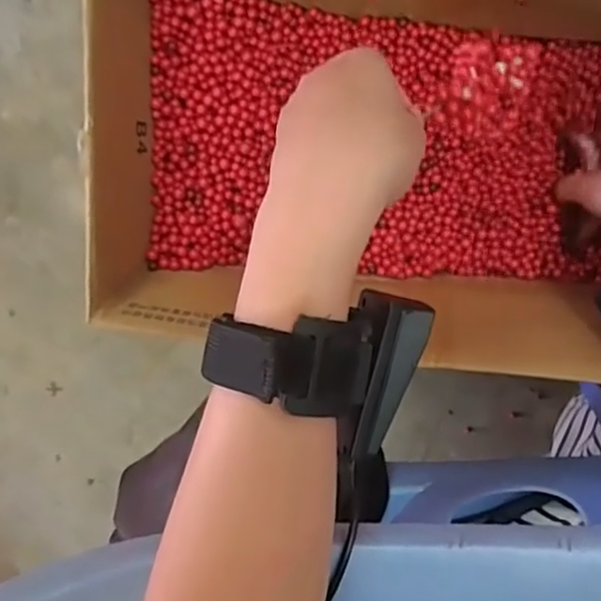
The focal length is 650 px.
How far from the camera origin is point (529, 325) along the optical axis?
16.71 inches

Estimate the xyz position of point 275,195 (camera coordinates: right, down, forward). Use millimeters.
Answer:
(-8, -38, 245)

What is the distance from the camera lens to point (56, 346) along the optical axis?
3.188 feet

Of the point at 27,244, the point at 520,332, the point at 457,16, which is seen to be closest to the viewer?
the point at 520,332

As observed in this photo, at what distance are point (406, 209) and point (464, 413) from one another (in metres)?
0.43

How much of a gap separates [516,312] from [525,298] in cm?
3.1

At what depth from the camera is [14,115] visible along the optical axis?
2.990 feet

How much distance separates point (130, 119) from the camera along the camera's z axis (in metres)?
0.47

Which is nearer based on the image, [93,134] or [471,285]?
[93,134]

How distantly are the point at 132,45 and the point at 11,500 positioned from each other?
30.06 inches

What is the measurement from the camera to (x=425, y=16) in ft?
1.58

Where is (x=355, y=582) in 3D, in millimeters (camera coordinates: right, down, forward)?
(24, 119, 272)

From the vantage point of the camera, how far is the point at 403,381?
0.907 feet

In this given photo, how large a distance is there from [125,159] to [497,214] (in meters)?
0.28

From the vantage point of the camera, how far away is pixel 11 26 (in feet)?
2.93

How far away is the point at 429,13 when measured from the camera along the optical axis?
1.567ft

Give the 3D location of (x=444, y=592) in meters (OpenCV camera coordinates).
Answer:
(0.062, 0.124, 0.270)

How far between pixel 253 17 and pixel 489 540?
39.3 cm

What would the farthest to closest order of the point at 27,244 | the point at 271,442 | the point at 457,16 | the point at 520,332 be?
the point at 27,244 > the point at 457,16 > the point at 520,332 > the point at 271,442

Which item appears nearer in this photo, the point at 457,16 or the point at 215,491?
the point at 215,491

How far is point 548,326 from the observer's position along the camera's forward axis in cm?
41.8

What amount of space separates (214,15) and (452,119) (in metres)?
0.24

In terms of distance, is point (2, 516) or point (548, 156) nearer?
point (548, 156)
